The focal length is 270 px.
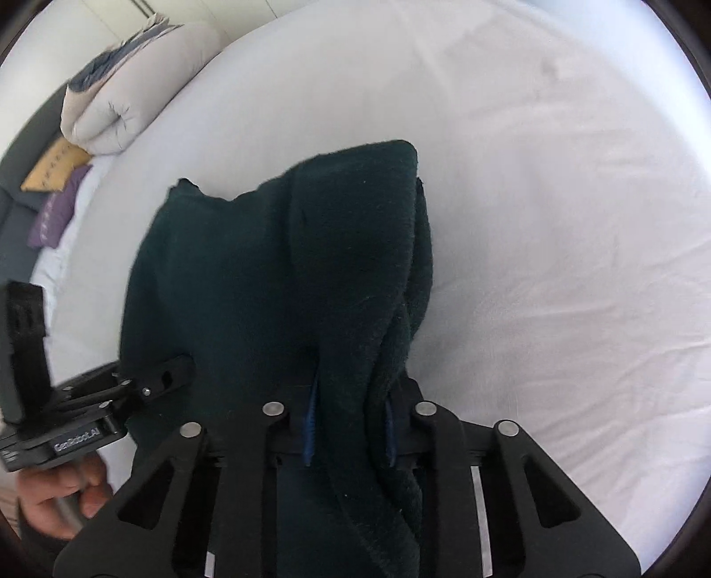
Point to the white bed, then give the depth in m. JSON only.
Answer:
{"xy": [555, 222], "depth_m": 0.141}

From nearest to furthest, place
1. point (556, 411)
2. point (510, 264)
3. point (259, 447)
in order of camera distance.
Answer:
point (259, 447) → point (556, 411) → point (510, 264)

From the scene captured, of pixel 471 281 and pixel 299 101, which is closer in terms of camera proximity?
pixel 471 281

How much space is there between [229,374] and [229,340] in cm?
2.1

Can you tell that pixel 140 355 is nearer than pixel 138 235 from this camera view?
Yes

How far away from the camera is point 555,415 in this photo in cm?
11.0

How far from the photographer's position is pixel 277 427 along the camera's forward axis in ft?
0.249

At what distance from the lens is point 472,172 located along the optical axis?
173mm

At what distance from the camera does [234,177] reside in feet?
0.860

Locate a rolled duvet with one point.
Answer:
[115, 102]

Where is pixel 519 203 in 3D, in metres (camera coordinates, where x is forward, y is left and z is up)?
(0.154, -0.113, 0.061)

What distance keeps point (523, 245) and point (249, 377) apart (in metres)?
0.182

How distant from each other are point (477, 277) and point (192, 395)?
204 millimetres

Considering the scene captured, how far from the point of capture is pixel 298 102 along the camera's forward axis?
0.277 meters

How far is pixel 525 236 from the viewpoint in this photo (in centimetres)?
14.7

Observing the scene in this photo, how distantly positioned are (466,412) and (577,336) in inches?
3.19

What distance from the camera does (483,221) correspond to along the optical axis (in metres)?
0.159

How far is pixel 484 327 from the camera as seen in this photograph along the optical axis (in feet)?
0.461

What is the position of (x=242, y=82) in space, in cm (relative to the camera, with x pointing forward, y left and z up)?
(39.0, 22.4, 42.0)
